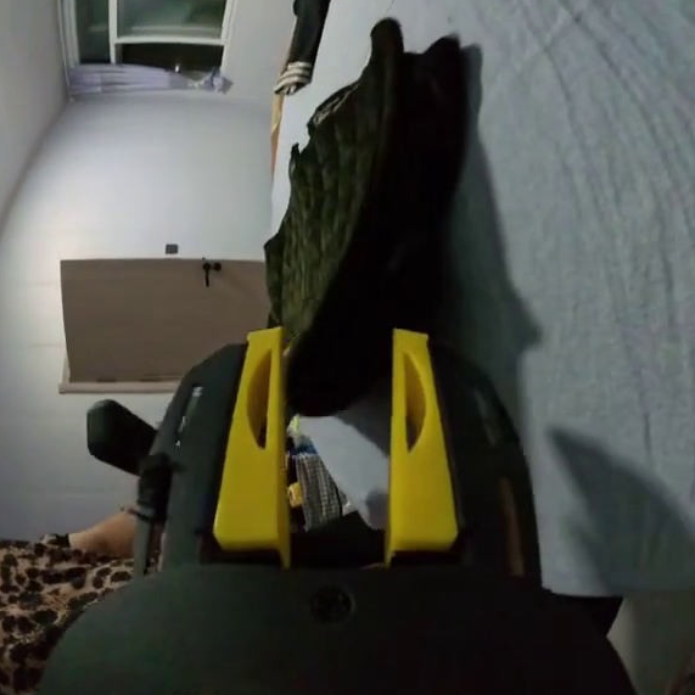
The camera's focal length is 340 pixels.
which is nearer, the spot at (128, 236) or the spot at (80, 483) -> spot at (80, 483)
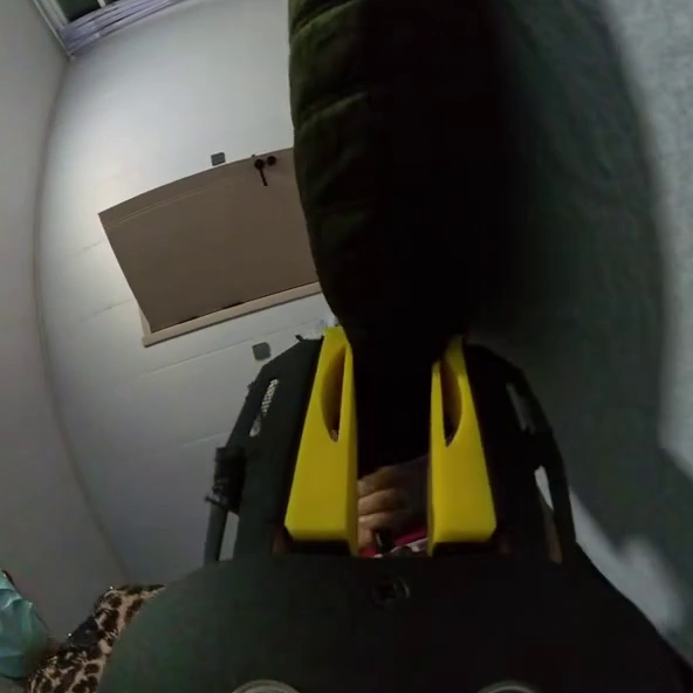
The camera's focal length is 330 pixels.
which is nearer, the spot at (197, 423) or the spot at (186, 199) -> spot at (186, 199)
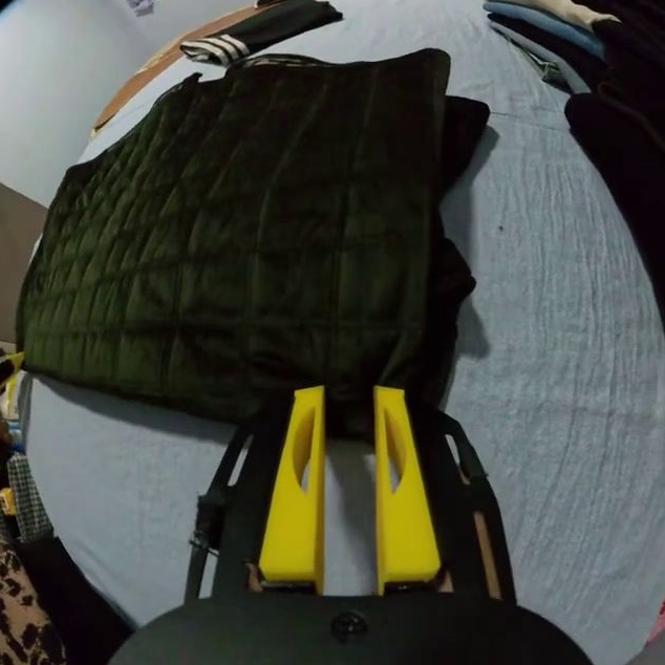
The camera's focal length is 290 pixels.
which is nearer, the spot at (417, 294) or the spot at (511, 294) -> spot at (417, 294)
